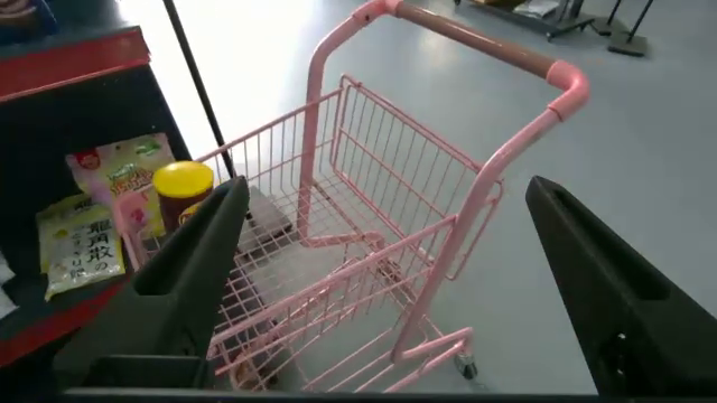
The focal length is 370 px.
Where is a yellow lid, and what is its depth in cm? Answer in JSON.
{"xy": [183, 179], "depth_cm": 45.3}
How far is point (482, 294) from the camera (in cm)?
121.9
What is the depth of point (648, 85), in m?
2.17
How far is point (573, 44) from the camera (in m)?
2.49
